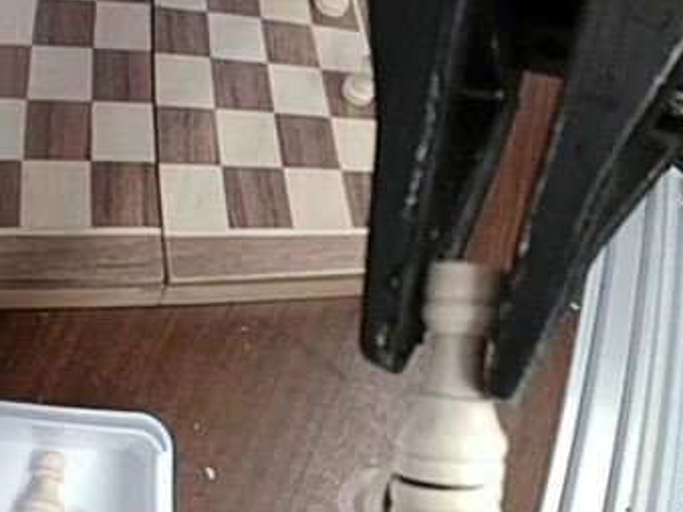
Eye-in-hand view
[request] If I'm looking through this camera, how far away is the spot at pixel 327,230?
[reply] 30.6 cm
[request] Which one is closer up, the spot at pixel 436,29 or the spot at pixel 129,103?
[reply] the spot at pixel 436,29
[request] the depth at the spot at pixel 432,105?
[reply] 9.2 cm
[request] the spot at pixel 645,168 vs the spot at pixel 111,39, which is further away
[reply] the spot at pixel 111,39
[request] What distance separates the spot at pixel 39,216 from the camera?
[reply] 25.5 cm
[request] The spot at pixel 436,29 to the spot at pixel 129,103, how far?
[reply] 23.1 cm
